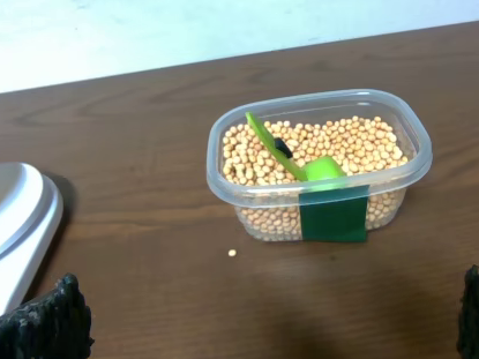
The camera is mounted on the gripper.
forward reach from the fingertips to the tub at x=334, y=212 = 155 millimeters
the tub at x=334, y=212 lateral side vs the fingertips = Right
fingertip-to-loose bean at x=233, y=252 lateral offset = Left by 28 millimeters
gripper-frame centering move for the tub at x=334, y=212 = Right by 45 millimeters; down by 55 millimeters
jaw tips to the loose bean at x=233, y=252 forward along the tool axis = 174 millimeters
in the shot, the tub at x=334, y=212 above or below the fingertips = Above
